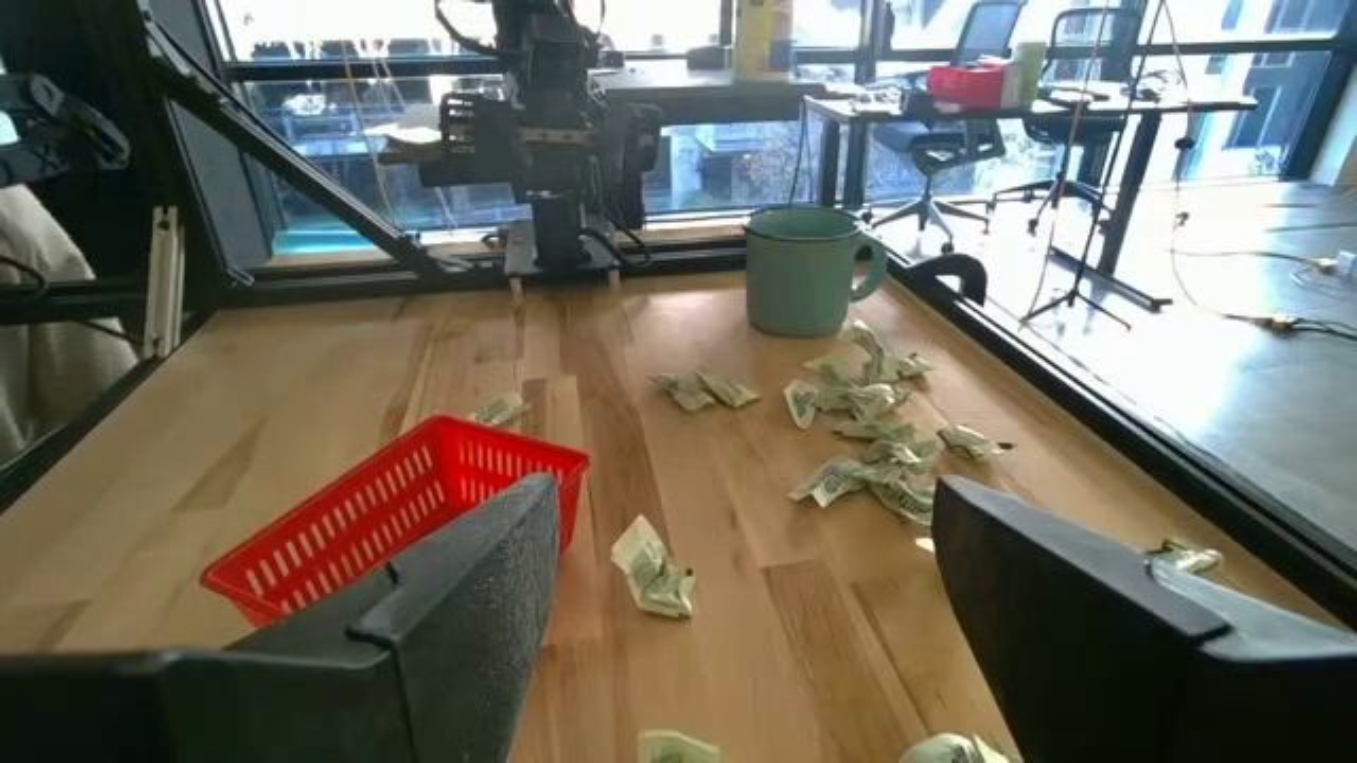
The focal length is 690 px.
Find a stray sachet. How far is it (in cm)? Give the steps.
Position in the image: (662, 583)
Endpoints: (621, 536), (688, 616)
Size in pixels = √((688 − 621)² + (616 − 536)²) = 104 px
Actual size ≈ 5.4 cm
Depth = focal length × actual size ÷ size in pixels = 690 × 5.4 ÷ 104 = 35.8 cm
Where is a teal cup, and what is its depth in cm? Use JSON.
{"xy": [808, 240], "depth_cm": 60.2}
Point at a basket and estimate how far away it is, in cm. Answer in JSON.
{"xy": [454, 458], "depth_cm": 41.8}
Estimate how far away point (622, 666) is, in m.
0.330
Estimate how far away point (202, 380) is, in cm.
57.6
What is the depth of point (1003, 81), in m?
2.439
